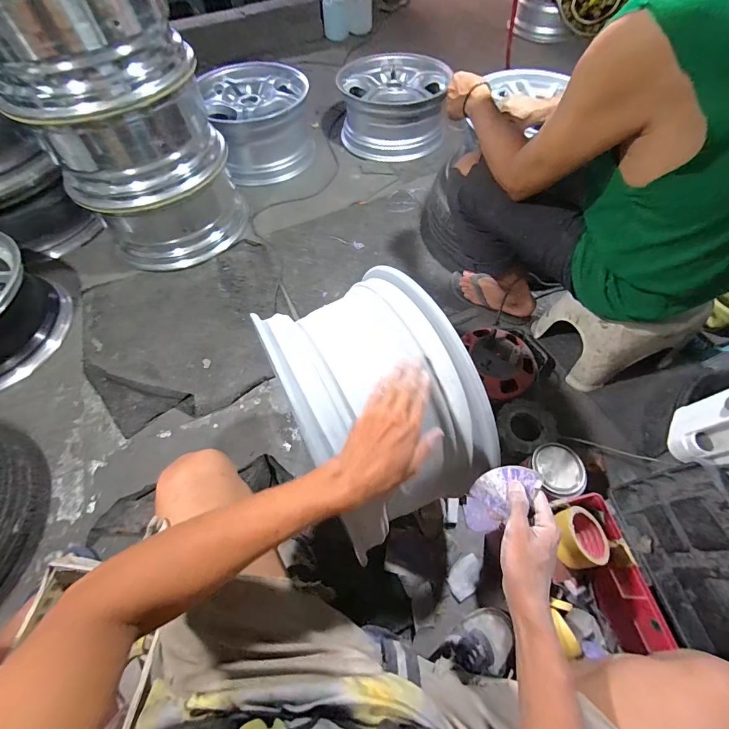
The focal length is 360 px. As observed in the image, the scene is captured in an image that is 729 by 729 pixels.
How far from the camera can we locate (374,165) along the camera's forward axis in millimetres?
1267

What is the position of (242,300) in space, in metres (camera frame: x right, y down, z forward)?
(-0.349, -0.183, 1.019)

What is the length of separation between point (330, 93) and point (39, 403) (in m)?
1.502

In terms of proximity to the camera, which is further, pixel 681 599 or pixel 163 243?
pixel 163 243

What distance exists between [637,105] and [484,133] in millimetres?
268

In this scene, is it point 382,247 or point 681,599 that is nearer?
point 681,599

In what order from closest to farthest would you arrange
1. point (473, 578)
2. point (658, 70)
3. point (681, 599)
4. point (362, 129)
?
point (658, 70) < point (681, 599) < point (473, 578) < point (362, 129)

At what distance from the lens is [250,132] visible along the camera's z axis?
3.826 feet

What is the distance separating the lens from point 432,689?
41.8 cm

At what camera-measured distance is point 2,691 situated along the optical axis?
204mm

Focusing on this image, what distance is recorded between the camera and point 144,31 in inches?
28.31

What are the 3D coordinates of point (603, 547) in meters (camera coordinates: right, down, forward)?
(0.409, 0.314, 0.613)

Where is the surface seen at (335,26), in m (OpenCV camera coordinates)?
(-0.141, -1.625, 1.716)

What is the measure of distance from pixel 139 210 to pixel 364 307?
2.720 ft

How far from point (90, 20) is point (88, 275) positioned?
24.57 inches

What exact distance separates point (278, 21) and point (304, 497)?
2.131 metres

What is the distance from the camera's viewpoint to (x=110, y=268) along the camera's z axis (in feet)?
3.550

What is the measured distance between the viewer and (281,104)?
3.818ft

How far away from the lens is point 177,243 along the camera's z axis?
110.0 centimetres

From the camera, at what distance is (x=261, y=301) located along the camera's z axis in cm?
102.1

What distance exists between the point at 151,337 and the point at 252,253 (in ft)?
1.245

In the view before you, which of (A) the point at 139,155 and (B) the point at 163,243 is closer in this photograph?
(A) the point at 139,155

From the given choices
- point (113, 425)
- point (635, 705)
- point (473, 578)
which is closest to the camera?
point (635, 705)
